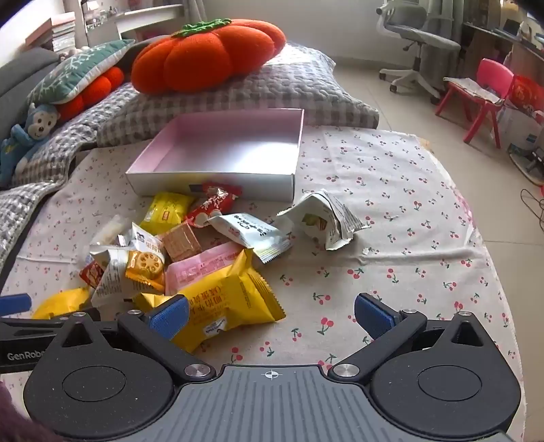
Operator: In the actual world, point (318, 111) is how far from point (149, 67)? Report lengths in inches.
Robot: 14.4 inches
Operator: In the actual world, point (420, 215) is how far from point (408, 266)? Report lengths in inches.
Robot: 3.5 inches
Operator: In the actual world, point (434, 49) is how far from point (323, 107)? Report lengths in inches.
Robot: 70.2 inches
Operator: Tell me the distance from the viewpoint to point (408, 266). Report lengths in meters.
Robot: 0.255 meters
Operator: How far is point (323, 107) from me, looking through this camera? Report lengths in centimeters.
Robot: 44.1 centimeters
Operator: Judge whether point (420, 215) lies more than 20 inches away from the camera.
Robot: no
